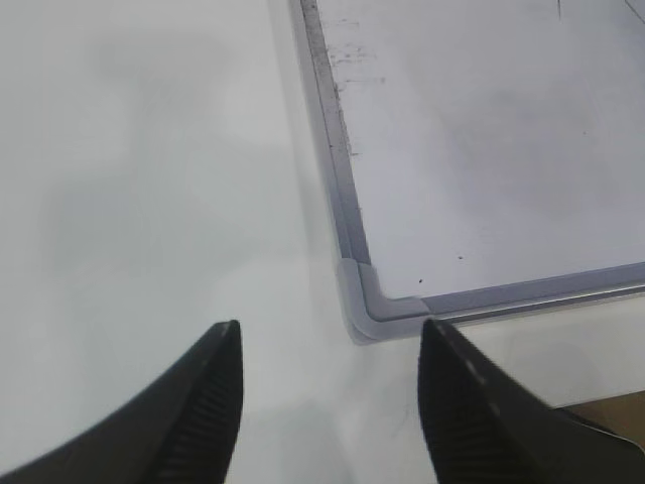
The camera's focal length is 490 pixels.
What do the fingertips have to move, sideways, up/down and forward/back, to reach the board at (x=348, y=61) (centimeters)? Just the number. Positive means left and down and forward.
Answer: (-1.2, -6.0, 24.2)
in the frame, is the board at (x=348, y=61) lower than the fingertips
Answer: no
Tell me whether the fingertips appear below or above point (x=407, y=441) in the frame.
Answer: above
